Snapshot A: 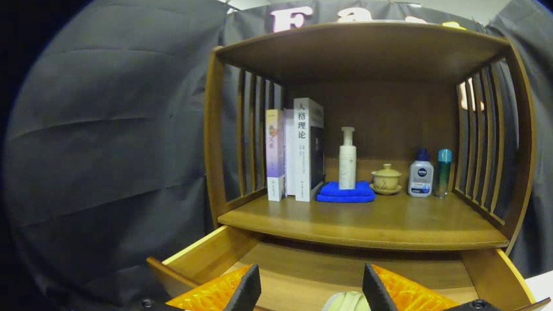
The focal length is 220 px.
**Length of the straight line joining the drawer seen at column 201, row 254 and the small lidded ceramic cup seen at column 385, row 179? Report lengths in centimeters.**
44.7cm

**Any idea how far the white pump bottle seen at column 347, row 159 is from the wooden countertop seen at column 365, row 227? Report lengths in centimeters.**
23.9cm

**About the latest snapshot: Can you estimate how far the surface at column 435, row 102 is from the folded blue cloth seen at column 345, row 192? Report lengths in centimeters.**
40.7cm

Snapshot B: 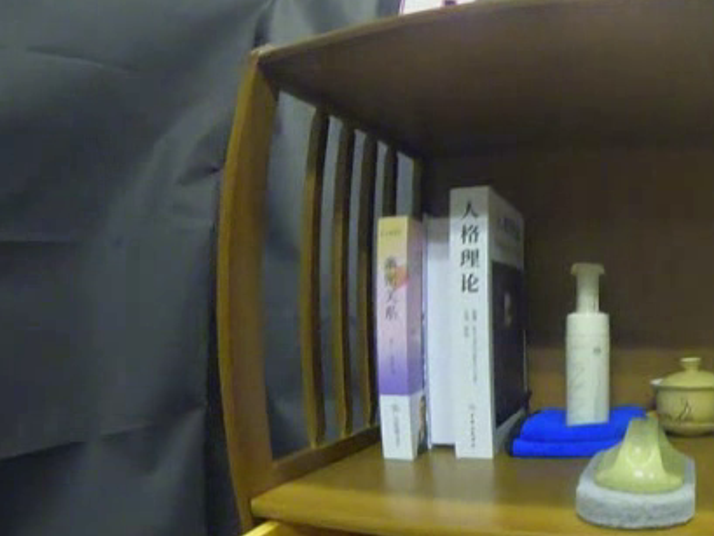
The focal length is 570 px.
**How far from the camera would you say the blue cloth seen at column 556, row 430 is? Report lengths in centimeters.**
44.6cm

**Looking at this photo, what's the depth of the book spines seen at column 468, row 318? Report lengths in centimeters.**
48.4cm

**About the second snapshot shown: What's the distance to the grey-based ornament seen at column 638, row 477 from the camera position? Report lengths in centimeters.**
27.3cm

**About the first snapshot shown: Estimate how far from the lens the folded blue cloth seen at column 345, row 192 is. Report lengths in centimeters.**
45.7cm

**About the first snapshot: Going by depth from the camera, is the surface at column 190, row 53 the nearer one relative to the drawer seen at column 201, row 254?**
no

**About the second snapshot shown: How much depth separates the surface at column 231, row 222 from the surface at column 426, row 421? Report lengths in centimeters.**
10.7cm

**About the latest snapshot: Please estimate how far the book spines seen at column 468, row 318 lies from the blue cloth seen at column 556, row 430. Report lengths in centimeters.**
13.5cm

